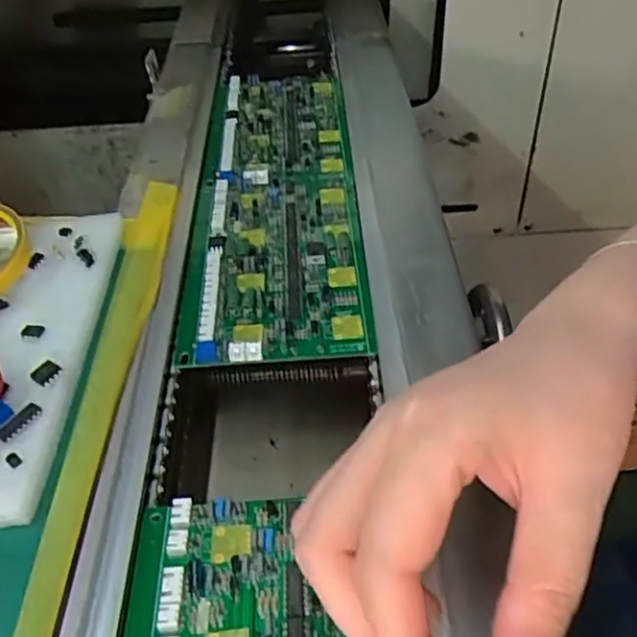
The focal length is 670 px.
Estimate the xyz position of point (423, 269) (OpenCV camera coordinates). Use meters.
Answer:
(0.054, -0.025, 0.346)

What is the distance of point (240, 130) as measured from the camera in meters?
0.470

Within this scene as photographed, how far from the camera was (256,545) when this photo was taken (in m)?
0.251

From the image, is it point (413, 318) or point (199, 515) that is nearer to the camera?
point (199, 515)

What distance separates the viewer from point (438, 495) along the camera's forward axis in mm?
168

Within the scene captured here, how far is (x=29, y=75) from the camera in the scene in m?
0.889

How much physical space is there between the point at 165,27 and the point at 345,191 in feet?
1.818

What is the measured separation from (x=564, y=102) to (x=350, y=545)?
0.578m

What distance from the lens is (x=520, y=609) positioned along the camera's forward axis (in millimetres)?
163

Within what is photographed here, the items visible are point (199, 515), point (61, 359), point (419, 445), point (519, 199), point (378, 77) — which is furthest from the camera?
point (519, 199)

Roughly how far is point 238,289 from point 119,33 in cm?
61.1

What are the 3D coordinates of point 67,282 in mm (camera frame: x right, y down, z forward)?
(-126, -18, 339)

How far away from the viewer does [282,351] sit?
326 mm

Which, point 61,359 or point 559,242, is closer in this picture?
point 61,359

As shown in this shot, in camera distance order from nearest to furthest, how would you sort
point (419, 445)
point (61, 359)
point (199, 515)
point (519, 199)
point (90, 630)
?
point (419, 445)
point (90, 630)
point (199, 515)
point (61, 359)
point (519, 199)

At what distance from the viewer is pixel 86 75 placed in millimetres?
867

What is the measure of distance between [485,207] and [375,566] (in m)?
0.605

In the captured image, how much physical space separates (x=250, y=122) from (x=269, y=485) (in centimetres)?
25.4

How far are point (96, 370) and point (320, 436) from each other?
6.38 inches

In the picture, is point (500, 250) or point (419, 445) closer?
point (419, 445)

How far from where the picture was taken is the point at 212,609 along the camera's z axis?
9.33 inches

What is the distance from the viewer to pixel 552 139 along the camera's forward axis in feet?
2.192

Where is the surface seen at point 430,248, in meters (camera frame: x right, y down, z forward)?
(0.059, -0.037, 0.355)
